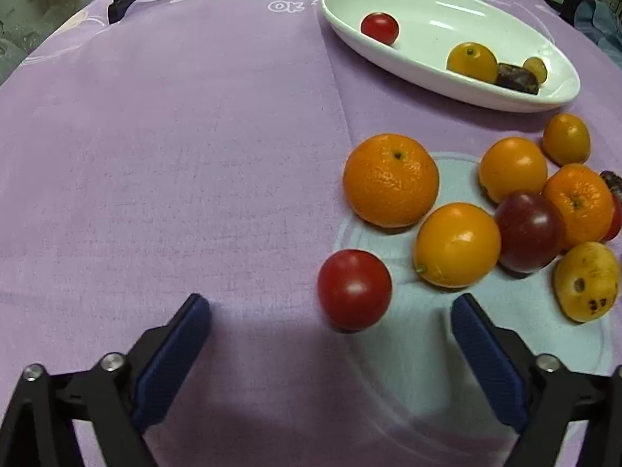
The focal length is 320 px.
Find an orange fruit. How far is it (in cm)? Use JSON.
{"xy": [392, 178], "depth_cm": 13.1}
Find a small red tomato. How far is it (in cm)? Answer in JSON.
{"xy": [354, 281], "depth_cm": 10.9}
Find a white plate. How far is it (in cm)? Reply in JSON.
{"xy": [438, 19], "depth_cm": 30.5}
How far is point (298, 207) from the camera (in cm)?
15.3
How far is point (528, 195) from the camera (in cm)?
12.5
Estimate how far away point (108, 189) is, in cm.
15.1
